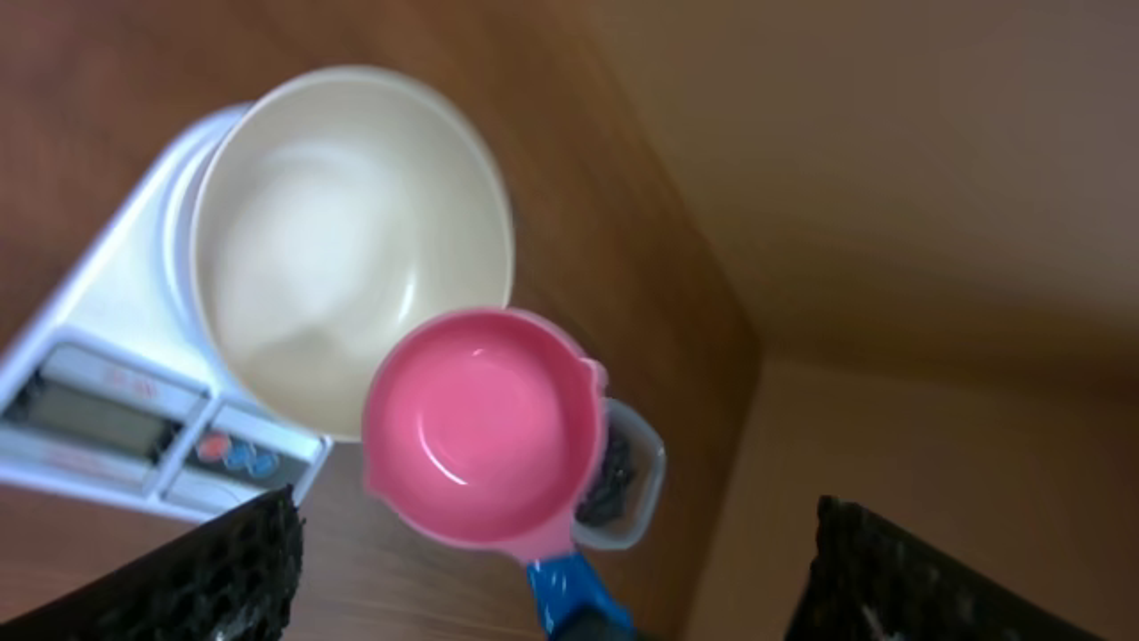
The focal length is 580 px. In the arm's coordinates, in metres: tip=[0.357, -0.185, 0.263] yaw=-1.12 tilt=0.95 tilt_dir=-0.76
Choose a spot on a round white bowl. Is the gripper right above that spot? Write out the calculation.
Round white bowl: at (339, 212)
Spot straight below the gripper: (97, 338)
Gap right in the picture ≈ 0.106 m
Gap up in the picture ≈ 0.055 m
Picture right, in the arm's axes = (cos(yaw), sin(yaw)) = (cos(-1.12), sin(-1.12)) = (0.436, -0.900)
Picture up, in the arm's axes = (-sin(yaw), cos(yaw)) = (0.900, 0.436)
Move = gap right * picture right + gap up * picture up = 0.106 * (0.436, -0.900) + 0.055 * (0.900, 0.436) = (0.096, -0.071) m
Target = tip + move = (0.357, -0.185) + (0.096, -0.071) = (0.453, -0.256) m
Distance to move = sqrt(0.096^2 + (-0.071)^2) = 0.119 m
Lined up (within 0.02 m)? 0.119 >= 0.02, so no
